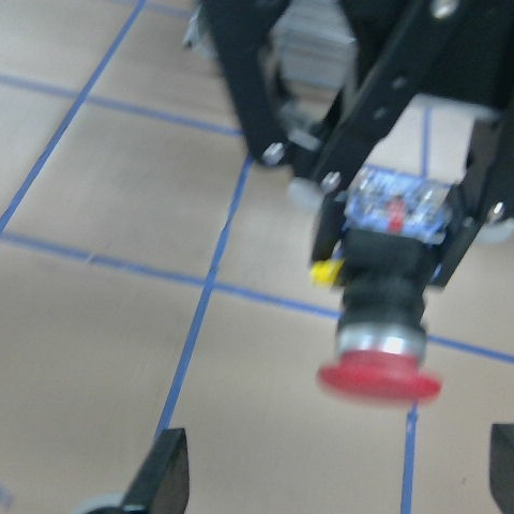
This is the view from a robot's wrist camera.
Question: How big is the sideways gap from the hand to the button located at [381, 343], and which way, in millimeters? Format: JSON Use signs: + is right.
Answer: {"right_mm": 20}

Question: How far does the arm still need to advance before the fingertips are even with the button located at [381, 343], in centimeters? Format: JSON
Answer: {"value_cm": 3}

